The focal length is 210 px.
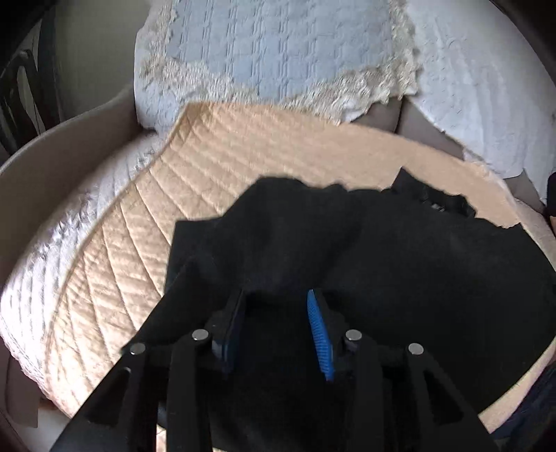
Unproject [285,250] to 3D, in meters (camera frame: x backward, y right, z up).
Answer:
(-0.143, 0.007, -0.008)

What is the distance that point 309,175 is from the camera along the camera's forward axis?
27.7 centimetres

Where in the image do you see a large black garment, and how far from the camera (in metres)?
(382, 261), 0.143 metres

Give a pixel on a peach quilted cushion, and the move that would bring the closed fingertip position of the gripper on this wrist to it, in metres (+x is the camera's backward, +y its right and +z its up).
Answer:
[209,167], offset (-0.146, -0.091, 0.133)

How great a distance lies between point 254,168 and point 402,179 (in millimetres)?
205

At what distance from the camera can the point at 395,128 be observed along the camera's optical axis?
0.479 meters

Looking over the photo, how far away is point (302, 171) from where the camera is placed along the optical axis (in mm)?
282

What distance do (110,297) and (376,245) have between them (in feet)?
0.709

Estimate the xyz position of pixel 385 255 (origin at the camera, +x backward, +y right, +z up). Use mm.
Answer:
(-147, 84, -13)

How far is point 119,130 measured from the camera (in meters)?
0.375

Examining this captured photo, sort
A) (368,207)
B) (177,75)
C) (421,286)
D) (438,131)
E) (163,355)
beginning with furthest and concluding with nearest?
(438,131) > (177,75) > (368,207) > (421,286) > (163,355)

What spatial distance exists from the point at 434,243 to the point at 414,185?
11.8 cm

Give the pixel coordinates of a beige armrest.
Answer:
(70, 139)

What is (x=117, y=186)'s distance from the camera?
24.8 centimetres

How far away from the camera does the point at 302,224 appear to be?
158mm

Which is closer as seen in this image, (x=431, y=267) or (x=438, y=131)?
(x=431, y=267)

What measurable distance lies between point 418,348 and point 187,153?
36.6 centimetres

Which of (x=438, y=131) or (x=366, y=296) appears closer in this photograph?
(x=366, y=296)

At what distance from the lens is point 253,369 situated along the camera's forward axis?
9.5 cm

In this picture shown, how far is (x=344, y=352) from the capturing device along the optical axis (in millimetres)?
68
